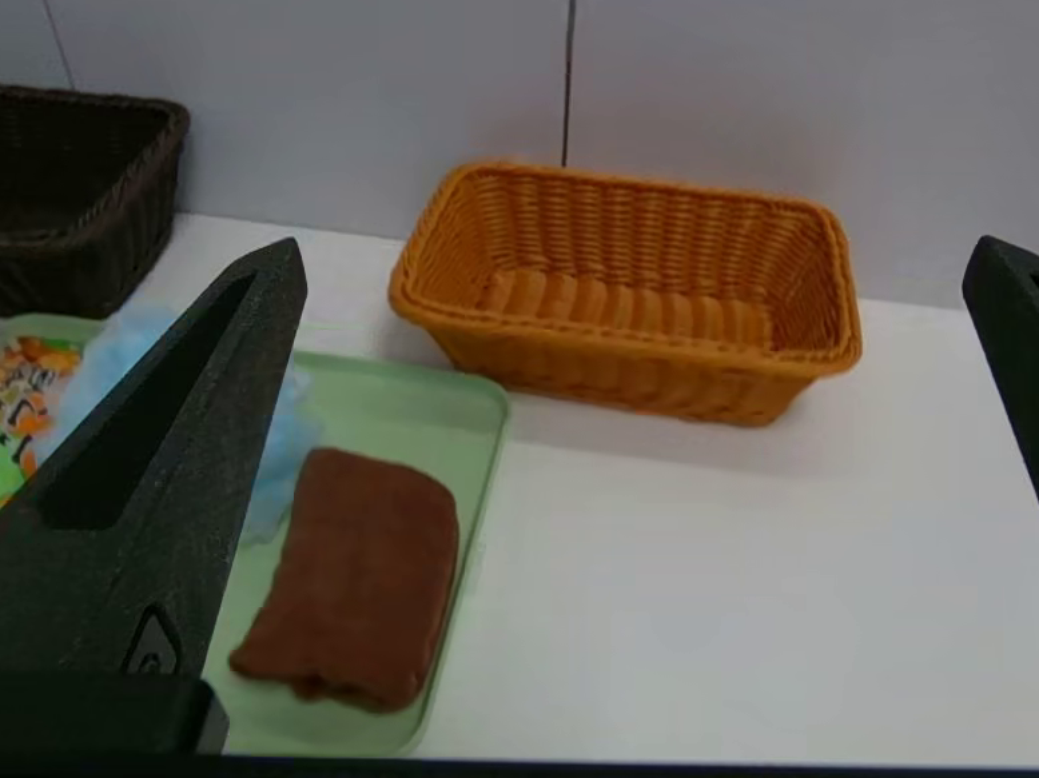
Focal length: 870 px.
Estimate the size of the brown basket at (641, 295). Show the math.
True size: about 28.9 cm
Opposite edges: (398, 264), (858, 323)
Apparent size = sqrt((858 - 398)^2 + (323 - 264)^2) = 464 px
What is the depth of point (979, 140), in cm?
60.3
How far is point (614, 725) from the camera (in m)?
0.420
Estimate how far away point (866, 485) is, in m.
0.546
